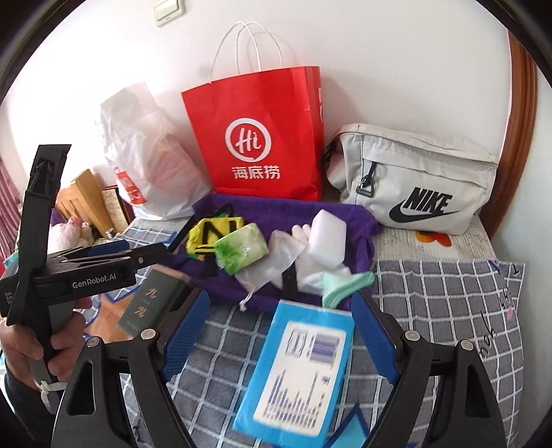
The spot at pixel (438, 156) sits 27 cm from the camera.
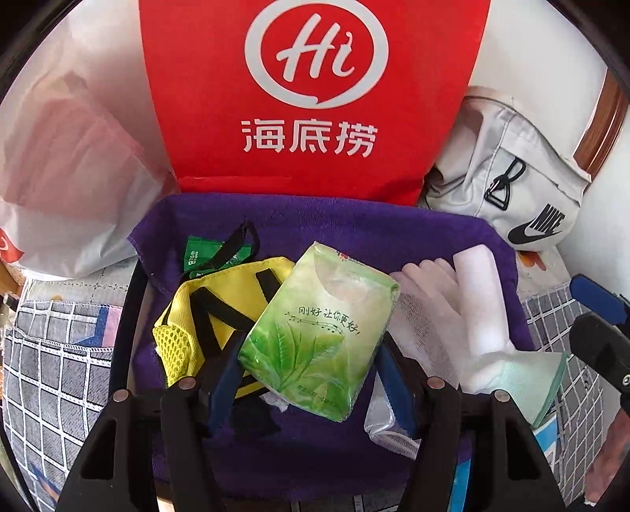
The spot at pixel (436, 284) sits 18 cm from the camera.
